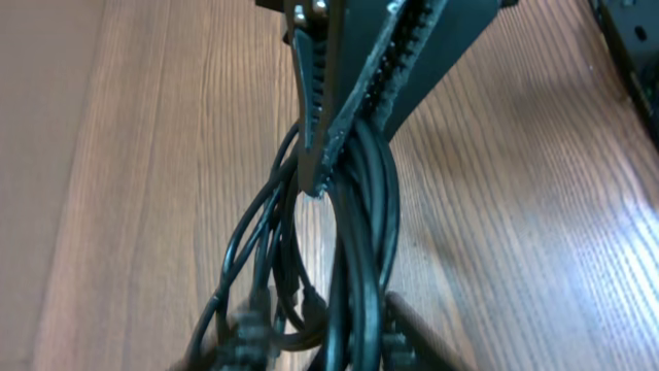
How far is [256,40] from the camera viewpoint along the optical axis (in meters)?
0.493

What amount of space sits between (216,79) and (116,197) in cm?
22.8

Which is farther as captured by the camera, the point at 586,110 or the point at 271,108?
the point at 271,108

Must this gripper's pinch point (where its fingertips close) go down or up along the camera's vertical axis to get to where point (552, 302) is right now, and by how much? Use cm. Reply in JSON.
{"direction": "down", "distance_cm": 6.5}

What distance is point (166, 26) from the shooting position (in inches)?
22.73

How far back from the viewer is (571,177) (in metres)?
0.304

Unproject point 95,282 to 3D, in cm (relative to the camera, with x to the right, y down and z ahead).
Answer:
(-32.4, 13.3, 45.5)

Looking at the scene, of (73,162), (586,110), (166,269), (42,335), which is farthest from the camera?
(73,162)

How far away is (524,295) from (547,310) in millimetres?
20

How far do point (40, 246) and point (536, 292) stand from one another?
2.091 ft

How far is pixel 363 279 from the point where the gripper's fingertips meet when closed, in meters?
0.018

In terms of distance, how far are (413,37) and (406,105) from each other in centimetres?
1.9

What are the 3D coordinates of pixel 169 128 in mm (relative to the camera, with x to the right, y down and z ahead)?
(-241, -86, 498)

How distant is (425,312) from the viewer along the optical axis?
31.1 cm

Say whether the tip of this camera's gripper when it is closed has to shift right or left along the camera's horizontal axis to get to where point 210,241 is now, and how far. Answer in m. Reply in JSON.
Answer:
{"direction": "left", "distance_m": 0.147}

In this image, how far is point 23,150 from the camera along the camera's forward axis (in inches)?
19.27

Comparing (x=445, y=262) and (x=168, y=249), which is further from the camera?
(x=168, y=249)

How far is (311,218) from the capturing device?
1.239ft

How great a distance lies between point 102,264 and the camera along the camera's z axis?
0.461 meters

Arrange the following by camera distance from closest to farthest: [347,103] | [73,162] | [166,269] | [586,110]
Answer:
[347,103] → [586,110] → [166,269] → [73,162]

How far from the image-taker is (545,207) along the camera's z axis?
30.4 cm

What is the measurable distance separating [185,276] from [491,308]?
0.340m

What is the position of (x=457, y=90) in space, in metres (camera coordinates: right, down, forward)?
(0.139, -0.105, 0.366)

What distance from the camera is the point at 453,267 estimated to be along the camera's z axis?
0.314 metres

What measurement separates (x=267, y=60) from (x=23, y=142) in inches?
15.13

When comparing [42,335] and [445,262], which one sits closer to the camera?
[445,262]

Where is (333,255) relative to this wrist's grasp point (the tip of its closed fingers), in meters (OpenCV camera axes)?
(0.004, 0.040, 0.262)
